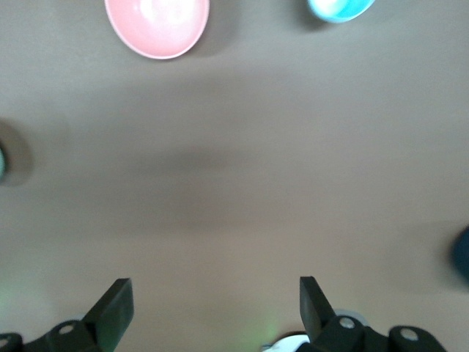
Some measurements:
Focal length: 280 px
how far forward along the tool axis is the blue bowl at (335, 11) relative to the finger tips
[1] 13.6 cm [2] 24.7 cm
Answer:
2
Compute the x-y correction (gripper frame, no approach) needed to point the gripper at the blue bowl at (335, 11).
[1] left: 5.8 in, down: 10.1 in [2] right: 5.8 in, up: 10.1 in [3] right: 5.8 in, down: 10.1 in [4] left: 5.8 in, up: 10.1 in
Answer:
2
